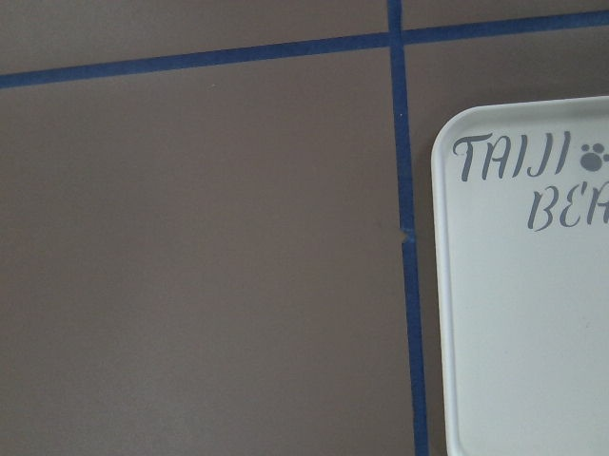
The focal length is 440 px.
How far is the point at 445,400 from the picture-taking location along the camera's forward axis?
313 mm

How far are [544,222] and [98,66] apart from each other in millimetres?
337

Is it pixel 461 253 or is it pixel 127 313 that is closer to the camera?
pixel 461 253

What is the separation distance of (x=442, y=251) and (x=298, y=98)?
0.484ft

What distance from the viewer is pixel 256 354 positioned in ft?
1.08

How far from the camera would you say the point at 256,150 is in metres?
0.32

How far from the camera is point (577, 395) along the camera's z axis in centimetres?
30.9

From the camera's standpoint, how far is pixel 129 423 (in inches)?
13.35

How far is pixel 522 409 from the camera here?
31.2cm

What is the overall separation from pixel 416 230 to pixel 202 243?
0.509 feet

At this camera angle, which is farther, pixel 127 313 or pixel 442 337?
pixel 127 313

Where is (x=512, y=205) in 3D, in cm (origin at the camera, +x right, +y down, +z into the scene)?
(14.3, -1.7, 30.5)

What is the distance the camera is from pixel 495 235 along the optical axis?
307 millimetres

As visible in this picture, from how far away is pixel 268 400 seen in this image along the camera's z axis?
1.080ft

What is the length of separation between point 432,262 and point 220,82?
19.9 cm

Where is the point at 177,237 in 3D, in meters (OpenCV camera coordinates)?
(-0.094, 0.005, 0.327)

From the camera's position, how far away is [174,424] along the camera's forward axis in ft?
1.10

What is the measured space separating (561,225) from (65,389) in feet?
1.26

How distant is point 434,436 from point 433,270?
12.2cm

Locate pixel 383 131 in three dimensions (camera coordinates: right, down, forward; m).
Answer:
(0.055, -0.069, 0.310)
